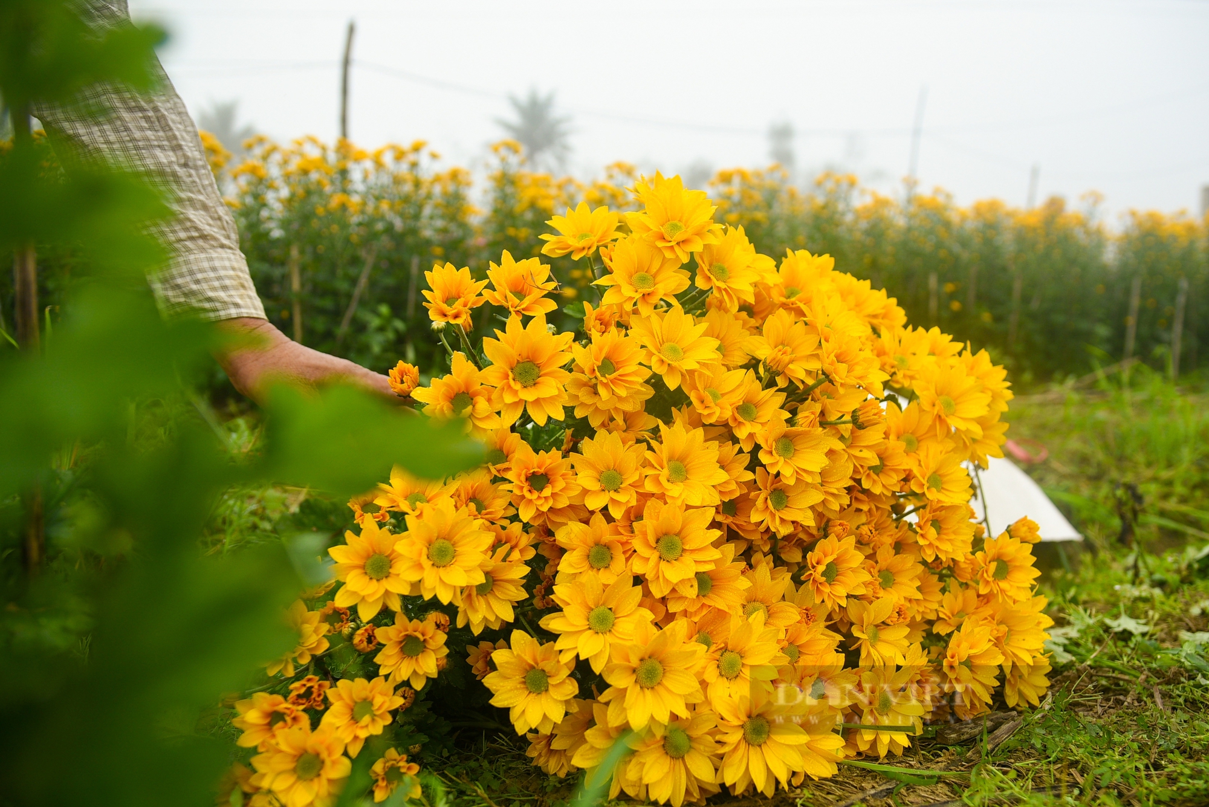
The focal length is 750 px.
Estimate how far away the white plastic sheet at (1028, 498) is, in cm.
243.6
